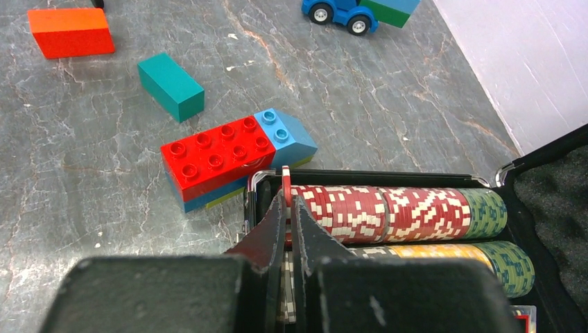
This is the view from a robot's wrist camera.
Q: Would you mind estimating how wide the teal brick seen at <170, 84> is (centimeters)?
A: 3.2 cm
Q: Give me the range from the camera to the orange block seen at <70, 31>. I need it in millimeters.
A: 229 mm
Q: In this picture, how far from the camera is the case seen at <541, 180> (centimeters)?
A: 22.8 cm
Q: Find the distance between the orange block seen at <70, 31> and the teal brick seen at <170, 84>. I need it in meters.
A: 0.088 m
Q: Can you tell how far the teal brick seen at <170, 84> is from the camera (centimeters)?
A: 22.8 cm
